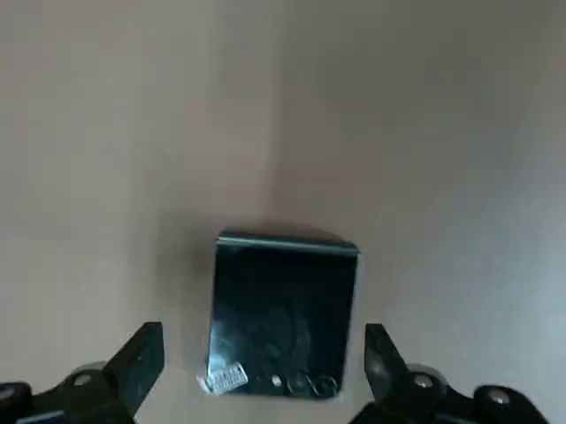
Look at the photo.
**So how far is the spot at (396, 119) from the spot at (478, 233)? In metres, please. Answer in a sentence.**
I get 0.075 metres.

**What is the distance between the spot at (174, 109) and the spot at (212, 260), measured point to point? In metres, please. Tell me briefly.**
Straight line: 0.079 metres.

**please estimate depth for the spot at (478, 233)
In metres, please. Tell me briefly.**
0.181 metres from the camera.

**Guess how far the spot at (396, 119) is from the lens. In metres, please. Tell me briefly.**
Looks like 0.173 metres.

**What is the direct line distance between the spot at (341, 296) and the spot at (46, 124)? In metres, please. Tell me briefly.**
Around 0.172 metres.

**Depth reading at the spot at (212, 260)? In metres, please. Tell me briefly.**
Estimated at 0.181 metres.

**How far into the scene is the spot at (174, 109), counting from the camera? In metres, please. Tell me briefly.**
About 0.171 metres from the camera.

